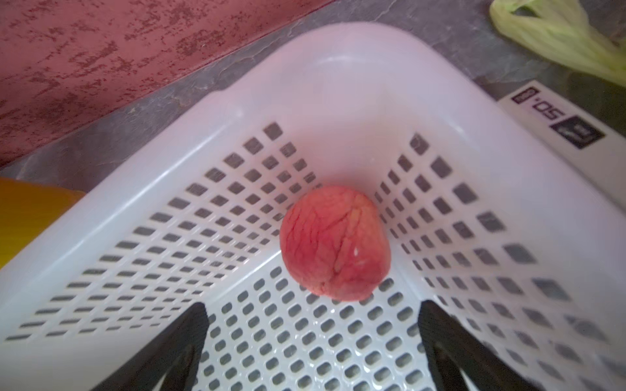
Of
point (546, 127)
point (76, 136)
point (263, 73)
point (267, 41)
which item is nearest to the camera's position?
point (263, 73)

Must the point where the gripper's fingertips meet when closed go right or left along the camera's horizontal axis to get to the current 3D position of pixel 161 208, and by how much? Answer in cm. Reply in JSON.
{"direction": "left", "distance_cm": 6.7}

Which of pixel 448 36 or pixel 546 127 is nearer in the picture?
pixel 546 127

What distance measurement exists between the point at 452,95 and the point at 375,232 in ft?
0.203

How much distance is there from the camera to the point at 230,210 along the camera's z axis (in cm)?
12.1

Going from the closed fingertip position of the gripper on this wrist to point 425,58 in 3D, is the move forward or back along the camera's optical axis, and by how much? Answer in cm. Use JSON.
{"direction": "back", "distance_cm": 2.6}

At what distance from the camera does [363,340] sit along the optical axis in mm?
146

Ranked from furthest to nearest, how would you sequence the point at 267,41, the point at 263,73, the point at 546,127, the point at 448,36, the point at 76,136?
the point at 76,136
the point at 267,41
the point at 448,36
the point at 546,127
the point at 263,73

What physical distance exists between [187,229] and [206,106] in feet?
0.200

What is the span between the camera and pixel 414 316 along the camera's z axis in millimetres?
140

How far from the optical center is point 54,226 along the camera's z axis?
98mm

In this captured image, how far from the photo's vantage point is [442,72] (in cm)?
6.7

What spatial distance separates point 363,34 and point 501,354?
14.6 centimetres

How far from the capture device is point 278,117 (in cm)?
9.1

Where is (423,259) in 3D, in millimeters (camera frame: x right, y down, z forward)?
(63, 35, 120)

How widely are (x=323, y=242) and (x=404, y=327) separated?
89mm

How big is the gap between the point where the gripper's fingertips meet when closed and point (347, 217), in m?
0.044

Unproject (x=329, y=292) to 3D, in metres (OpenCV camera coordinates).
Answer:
(0.010, 0.046, 0.108)

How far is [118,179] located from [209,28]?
19.4 centimetres

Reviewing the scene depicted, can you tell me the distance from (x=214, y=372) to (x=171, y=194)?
0.486 ft

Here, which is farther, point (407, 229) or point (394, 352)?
point (394, 352)

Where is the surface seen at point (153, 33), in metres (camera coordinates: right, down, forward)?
(-0.148, -0.141, 0.209)

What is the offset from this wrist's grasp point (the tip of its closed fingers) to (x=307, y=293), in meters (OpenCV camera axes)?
(-0.002, 0.019, 0.066)

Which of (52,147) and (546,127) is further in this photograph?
(52,147)

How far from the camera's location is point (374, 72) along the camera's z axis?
0.244 feet

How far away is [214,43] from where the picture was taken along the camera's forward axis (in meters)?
0.234

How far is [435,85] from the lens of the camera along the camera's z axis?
6.7 cm
